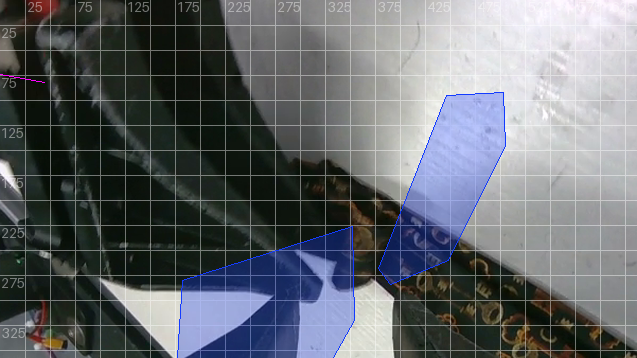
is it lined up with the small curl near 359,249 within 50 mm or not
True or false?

True

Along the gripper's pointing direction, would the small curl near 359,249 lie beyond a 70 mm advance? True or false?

False

